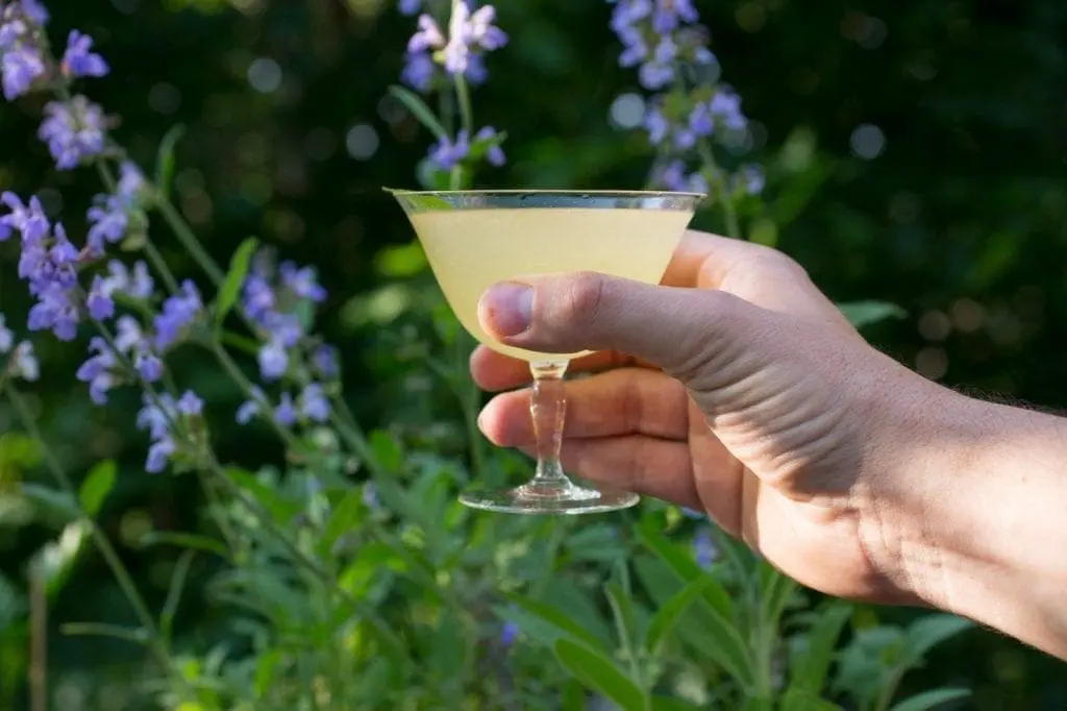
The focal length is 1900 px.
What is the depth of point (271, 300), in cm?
74.5
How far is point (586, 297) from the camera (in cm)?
55.9
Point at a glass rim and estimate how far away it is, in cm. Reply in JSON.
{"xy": [551, 192], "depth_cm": 56.7}
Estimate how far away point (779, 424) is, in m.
0.590
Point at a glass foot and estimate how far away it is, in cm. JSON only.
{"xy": [549, 498], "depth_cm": 63.7}
